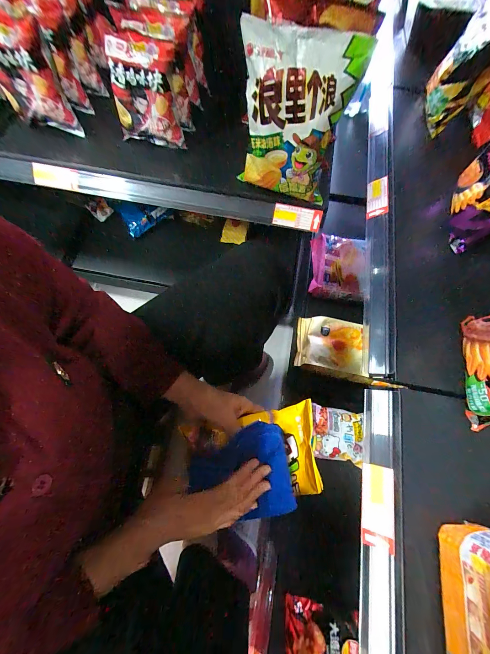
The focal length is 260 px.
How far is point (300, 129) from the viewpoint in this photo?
402mm

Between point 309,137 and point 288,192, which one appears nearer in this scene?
point 309,137

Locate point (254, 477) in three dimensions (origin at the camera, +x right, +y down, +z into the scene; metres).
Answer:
(0.013, 0.209, 0.361)

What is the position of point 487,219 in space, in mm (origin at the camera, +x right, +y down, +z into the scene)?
(381, -169, 408)

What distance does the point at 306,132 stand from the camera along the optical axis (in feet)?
1.317

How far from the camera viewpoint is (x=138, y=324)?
408 mm

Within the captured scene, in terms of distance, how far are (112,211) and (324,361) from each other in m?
0.786

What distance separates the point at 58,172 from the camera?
20.02 inches

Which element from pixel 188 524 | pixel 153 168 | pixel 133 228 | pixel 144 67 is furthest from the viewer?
pixel 133 228

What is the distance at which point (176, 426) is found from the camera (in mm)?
388

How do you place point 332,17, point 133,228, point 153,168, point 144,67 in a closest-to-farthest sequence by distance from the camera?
point 332,17
point 144,67
point 153,168
point 133,228

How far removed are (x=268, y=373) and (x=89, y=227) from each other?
0.758 metres

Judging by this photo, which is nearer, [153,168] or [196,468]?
[196,468]

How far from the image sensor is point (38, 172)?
50.6 cm

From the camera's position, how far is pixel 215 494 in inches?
13.33

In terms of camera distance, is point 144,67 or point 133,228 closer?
point 144,67

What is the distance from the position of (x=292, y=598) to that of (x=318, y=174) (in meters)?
0.833

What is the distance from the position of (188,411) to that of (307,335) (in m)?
0.402

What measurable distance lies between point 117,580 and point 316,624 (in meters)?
0.453

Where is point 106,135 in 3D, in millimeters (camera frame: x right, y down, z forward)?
(-309, -427, 578)

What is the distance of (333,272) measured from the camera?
2.420ft

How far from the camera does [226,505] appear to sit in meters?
0.342

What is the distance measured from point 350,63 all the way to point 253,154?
0.176 m
